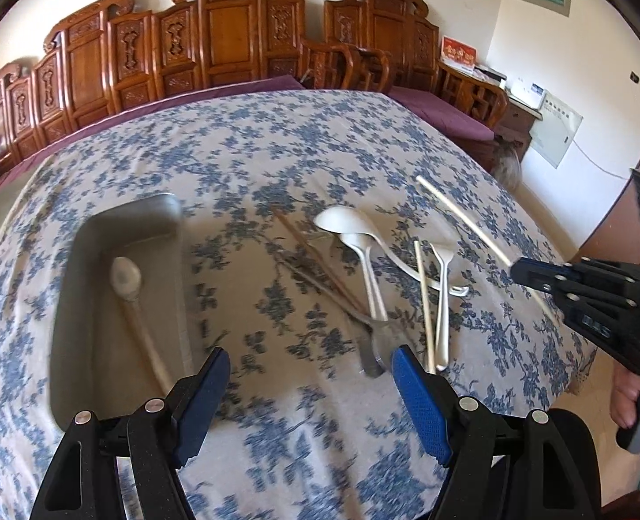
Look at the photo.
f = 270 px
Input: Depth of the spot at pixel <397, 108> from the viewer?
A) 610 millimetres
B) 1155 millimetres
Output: A)
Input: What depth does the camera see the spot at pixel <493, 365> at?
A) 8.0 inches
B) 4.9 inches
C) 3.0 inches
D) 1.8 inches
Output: A)
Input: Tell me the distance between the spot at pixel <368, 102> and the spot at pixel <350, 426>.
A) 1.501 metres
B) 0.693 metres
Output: B)
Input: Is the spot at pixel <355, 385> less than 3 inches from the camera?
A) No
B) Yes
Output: A)
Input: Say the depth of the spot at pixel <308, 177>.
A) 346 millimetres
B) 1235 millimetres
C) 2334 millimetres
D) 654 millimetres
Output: A)
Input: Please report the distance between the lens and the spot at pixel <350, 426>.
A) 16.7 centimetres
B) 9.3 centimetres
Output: A)
